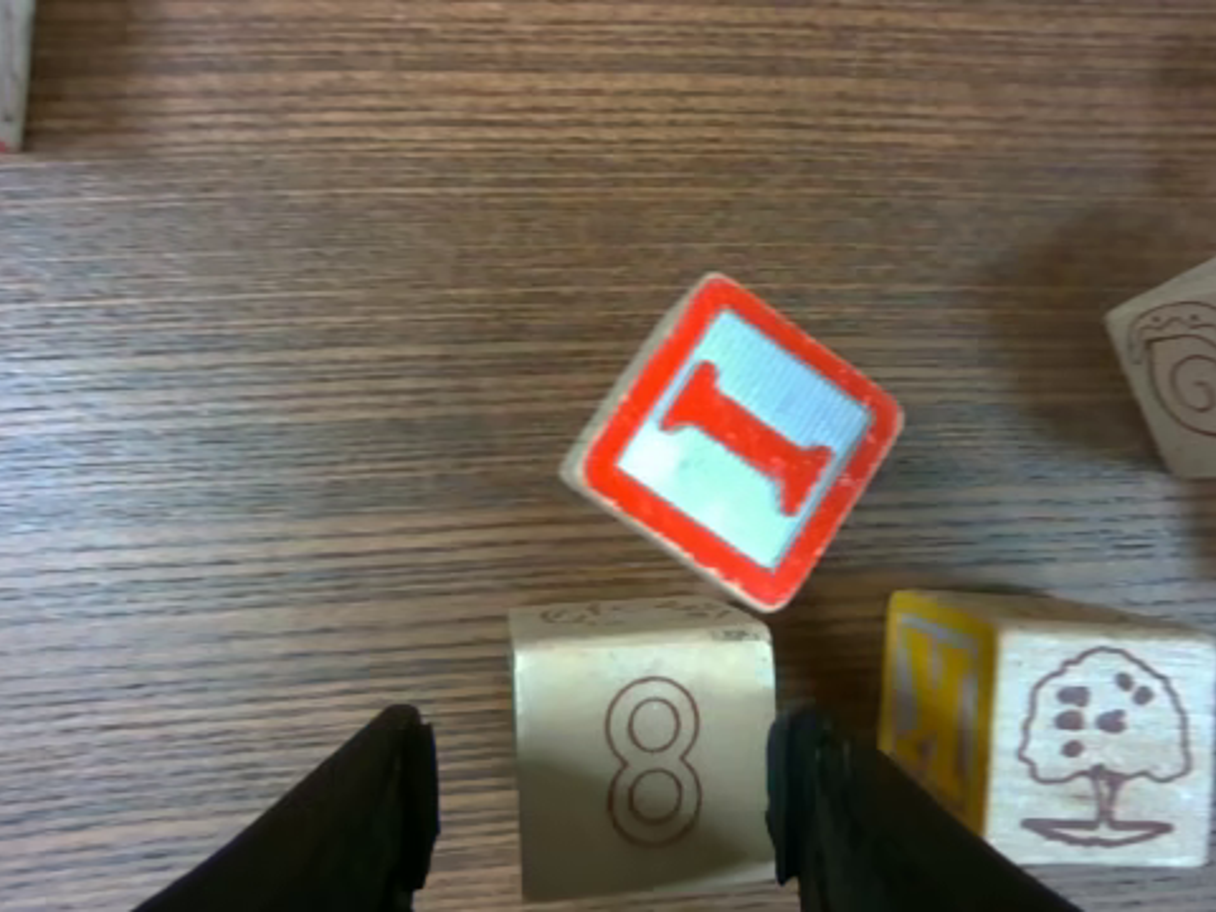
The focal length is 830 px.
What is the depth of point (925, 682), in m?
0.115
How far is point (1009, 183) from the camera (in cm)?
13.4
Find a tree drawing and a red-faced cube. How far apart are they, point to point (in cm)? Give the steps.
Tree drawing: pixel (1105, 723), depth ≈ 10.0 cm
Red-faced cube: pixel (733, 444), depth ≈ 9.6 cm
Difference in the image plane ≈ 5.8 cm
Depth difference = 10.0 − 9.6 = 0.4 cm
Distance = √(difference in the image plane² + depth difference²) = √(5.8² + 0.4²) = 5.8 cm
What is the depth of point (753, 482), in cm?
9.6
